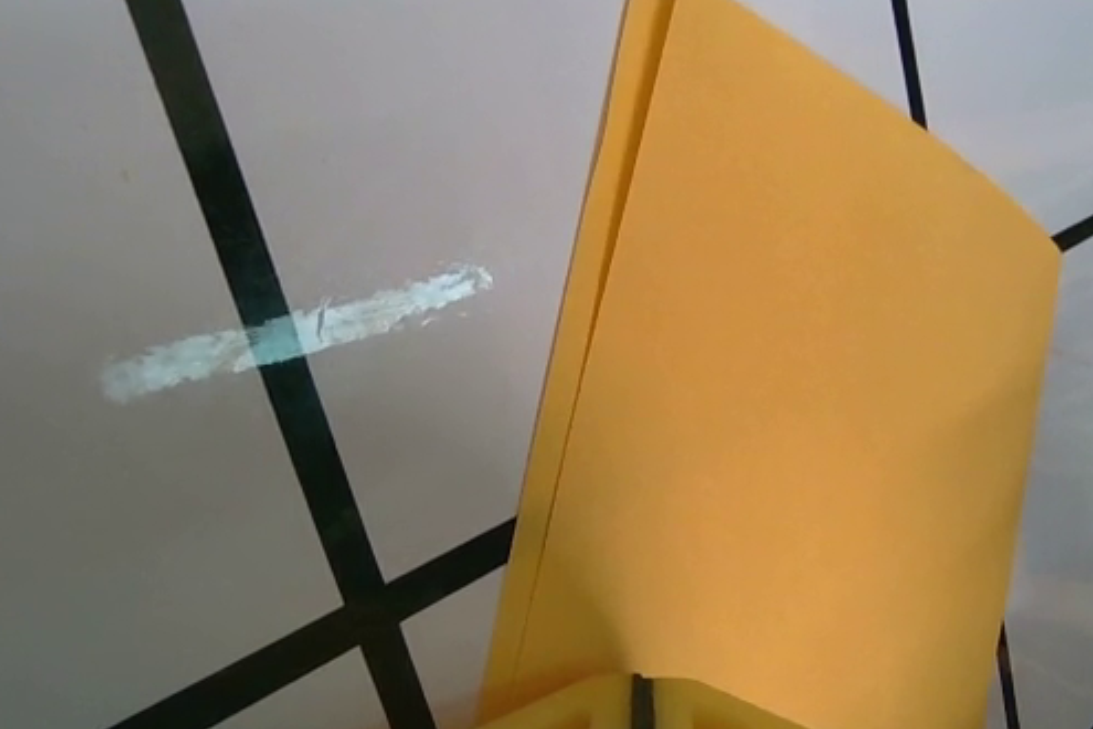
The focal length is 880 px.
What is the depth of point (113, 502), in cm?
6.5
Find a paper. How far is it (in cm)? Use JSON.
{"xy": [778, 504], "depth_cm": 11.2}
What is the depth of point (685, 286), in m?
0.100
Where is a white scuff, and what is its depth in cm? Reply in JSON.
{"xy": [199, 356], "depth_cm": 6.8}
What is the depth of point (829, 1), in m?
0.115
